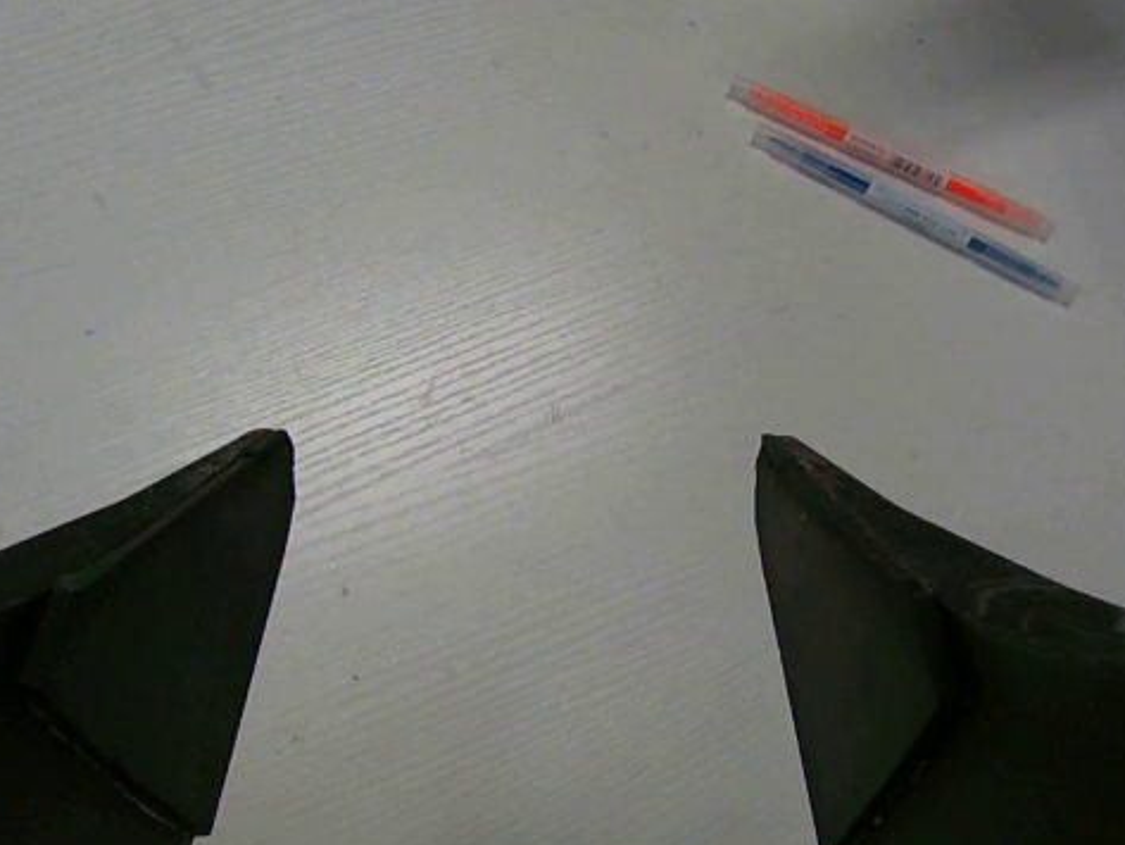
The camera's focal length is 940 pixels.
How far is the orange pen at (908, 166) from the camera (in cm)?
40.9
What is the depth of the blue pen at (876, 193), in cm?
40.3
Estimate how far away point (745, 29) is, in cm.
41.6
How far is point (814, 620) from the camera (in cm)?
11.4
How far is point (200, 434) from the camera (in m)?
0.334
